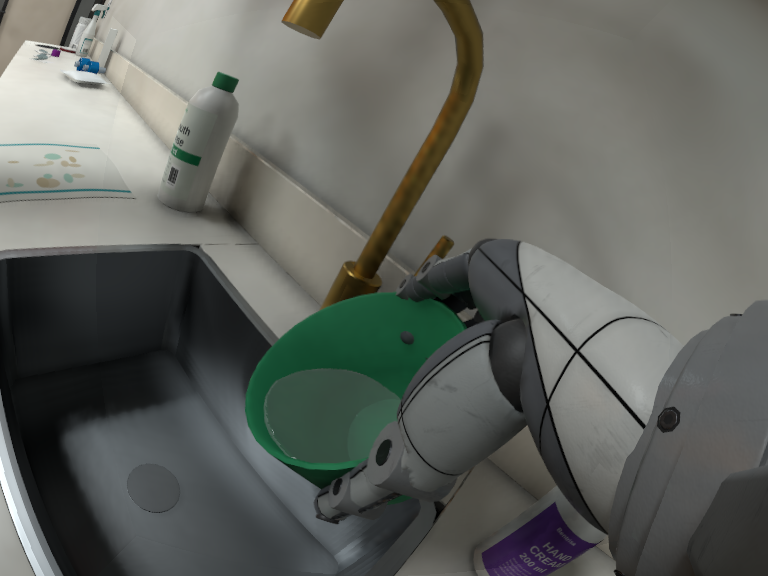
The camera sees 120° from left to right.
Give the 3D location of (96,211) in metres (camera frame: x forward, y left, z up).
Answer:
(0.329, 0.335, 0.089)

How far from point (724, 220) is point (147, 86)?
1.104 m

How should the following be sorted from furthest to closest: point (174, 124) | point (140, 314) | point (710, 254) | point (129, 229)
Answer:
1. point (174, 124)
2. point (140, 314)
3. point (129, 229)
4. point (710, 254)

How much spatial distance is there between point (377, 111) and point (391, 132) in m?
0.035

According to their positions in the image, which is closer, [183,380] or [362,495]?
[362,495]

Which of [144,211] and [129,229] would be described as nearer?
[129,229]

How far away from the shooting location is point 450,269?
6.20 inches

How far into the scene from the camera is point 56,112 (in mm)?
479

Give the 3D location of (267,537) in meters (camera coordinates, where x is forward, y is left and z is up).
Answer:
(0.297, 0.117, -0.251)

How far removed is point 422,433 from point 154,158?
673 mm

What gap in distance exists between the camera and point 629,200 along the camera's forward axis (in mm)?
262

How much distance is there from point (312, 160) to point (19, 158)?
1.426ft

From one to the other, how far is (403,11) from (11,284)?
1.672 ft

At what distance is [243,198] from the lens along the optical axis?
0.487m

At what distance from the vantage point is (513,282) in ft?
0.314

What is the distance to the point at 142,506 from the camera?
0.249 metres

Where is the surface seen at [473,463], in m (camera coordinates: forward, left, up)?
(0.091, -0.025, -0.048)

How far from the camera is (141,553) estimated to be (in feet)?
0.693

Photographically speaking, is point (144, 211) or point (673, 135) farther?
point (144, 211)

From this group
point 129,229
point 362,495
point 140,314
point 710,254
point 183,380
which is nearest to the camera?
point 362,495

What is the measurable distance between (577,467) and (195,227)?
47.5 centimetres

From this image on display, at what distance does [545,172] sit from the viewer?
0.299 meters

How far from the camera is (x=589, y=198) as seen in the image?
0.281 metres
